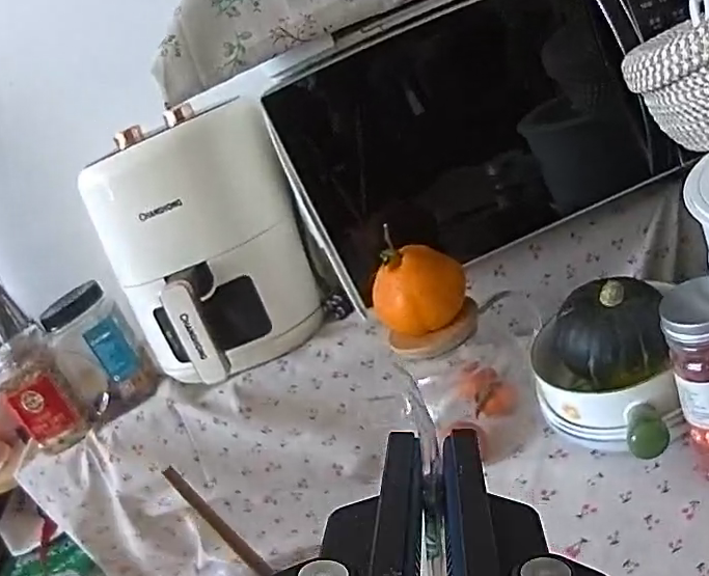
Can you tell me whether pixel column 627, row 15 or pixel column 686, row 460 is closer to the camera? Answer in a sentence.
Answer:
Between pixel column 627, row 15 and pixel column 686, row 460, the one closer to the camera is pixel column 686, row 460.
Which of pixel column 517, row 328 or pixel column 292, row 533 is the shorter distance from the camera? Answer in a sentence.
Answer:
Comparing pixel column 517, row 328 and pixel column 292, row 533, the smaller distance from the camera belongs to pixel column 517, row 328.
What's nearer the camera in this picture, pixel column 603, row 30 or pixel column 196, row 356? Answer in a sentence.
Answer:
Between pixel column 196, row 356 and pixel column 603, row 30, the nearer to the camera turns out to be pixel column 603, row 30.
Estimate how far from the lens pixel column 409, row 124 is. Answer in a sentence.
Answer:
The camera is separated from pixel column 409, row 124 by 23.2 inches.
